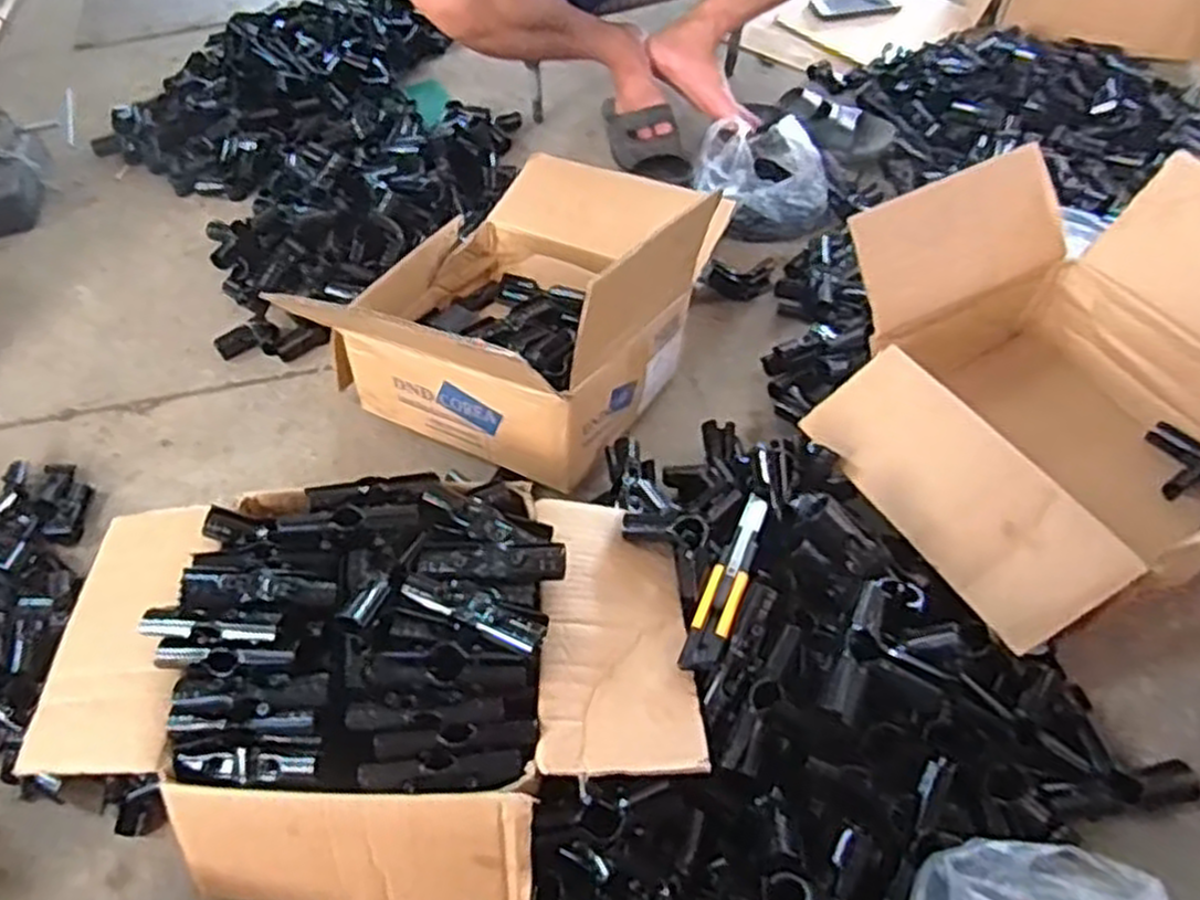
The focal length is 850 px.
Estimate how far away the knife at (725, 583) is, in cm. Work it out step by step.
Opposite edges: (758, 495), (694, 671)
True size across the view ≈ 16.9 cm
Size in pixels = √((758 − 694)² + (671 − 495)²) = 187 px
Distance = focal length × true size / size in pixels = 850 × 16.9 / 187 = 76.8 cm
